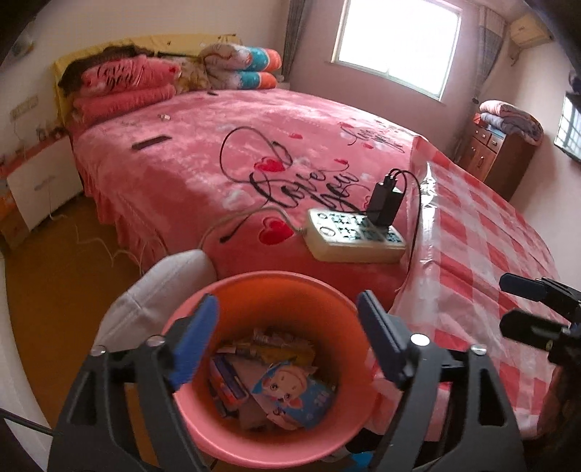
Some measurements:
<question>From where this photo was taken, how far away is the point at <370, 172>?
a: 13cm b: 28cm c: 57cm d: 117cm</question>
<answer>c: 57cm</answer>
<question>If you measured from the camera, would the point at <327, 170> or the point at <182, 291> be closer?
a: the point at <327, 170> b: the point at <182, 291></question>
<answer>b: the point at <182, 291></answer>
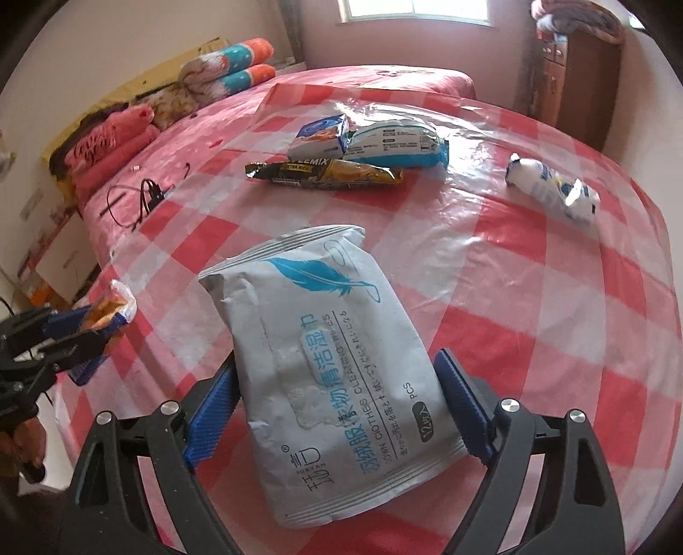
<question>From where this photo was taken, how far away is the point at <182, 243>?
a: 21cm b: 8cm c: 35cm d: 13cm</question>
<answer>a: 21cm</answer>
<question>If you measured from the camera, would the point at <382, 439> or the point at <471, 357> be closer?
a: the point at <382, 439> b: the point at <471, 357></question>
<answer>a: the point at <382, 439></answer>
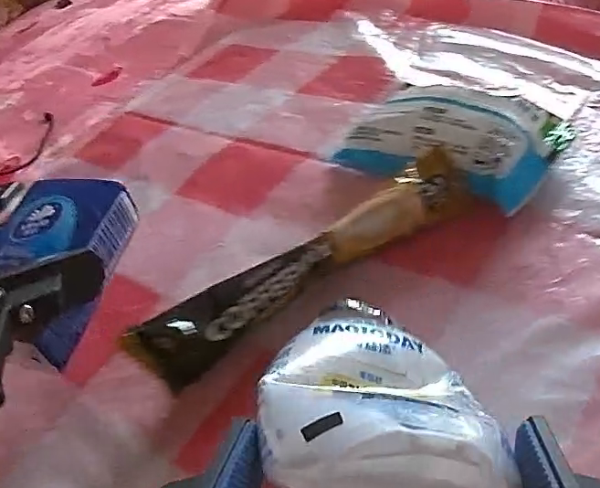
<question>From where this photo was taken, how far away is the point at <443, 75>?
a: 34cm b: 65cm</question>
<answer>a: 34cm</answer>
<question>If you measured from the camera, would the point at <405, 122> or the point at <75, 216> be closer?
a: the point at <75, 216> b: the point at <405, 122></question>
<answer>a: the point at <75, 216></answer>
